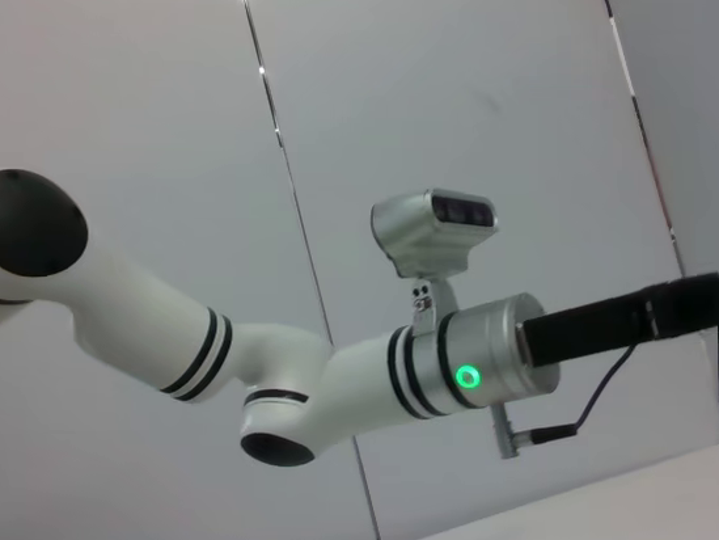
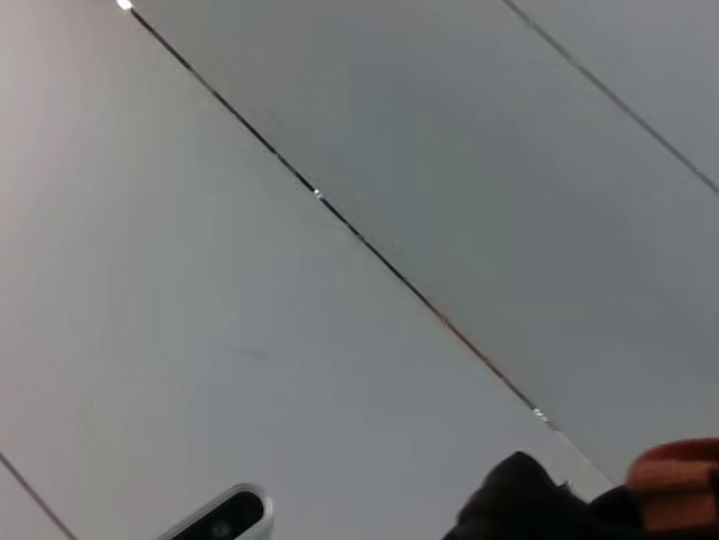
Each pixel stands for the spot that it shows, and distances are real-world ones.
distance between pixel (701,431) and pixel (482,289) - 22.5 cm.
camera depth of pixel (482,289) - 76.1 cm.
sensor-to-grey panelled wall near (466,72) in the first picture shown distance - 88.7 cm.
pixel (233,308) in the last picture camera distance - 82.9 cm.
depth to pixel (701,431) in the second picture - 65.3 cm.
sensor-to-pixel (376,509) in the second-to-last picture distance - 85.2 cm.
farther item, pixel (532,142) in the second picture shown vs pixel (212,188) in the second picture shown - Pixel (212,188) in the second picture shown.
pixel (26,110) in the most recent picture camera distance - 86.4 cm.
